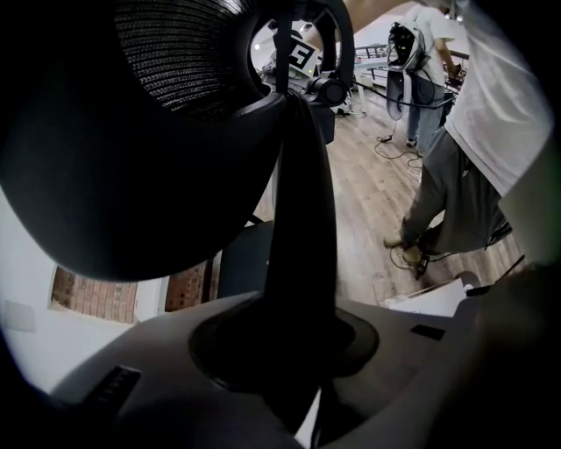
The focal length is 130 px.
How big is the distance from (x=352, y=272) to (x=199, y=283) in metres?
1.579

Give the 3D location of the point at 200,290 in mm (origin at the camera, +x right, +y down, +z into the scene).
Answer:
(-936, 755, 1277)

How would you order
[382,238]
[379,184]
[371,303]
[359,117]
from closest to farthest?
1. [371,303]
2. [382,238]
3. [379,184]
4. [359,117]

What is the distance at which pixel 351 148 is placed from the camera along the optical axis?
1.405 metres

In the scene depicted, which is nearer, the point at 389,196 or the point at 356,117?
the point at 389,196

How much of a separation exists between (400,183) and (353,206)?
1.730 ft

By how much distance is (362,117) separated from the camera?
1.614 m

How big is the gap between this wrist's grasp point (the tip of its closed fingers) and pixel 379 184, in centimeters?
137.9

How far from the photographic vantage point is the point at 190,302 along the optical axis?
1128 mm

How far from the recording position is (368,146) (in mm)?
1301

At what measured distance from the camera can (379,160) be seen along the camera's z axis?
1.162 meters

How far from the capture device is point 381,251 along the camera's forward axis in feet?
2.714

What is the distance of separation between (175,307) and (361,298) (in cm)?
169.9

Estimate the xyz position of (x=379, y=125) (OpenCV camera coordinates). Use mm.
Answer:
(1412, -1445, 1391)

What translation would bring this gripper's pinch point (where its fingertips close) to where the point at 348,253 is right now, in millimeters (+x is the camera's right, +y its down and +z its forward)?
(500, 163, 828)

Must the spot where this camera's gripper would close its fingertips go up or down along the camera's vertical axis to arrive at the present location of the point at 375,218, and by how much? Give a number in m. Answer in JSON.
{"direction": "up", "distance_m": 0.103}

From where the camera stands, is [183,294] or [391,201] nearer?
[391,201]

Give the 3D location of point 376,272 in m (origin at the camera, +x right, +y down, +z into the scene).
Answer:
(0.664, 0.335, 0.785)

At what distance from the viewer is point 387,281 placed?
72.0 centimetres

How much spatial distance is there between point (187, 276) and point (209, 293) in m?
0.320

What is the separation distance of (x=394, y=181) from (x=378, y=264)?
2.672 feet

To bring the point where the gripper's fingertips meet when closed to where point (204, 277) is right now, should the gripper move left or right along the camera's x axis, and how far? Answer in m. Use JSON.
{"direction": "left", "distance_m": 0.943}

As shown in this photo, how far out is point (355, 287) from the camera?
80.9cm

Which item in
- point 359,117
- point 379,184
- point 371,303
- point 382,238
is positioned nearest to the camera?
point 371,303

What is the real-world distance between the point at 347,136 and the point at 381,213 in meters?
1.307

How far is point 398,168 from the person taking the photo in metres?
1.019

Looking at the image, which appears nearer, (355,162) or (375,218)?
(375,218)
